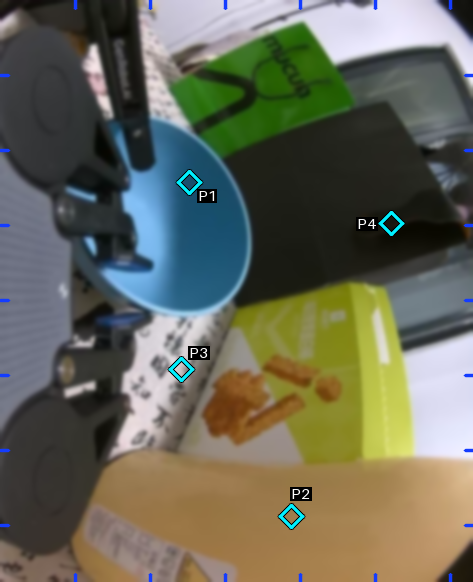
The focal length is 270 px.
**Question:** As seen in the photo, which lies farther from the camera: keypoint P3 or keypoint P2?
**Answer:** Keypoint P3, I'd say.

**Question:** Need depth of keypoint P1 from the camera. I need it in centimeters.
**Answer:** 20.7cm or so.

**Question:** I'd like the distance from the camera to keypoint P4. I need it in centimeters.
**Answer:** The depth is 26.6cm.

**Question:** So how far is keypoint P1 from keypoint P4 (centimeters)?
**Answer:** My estimate is 24.3cm.

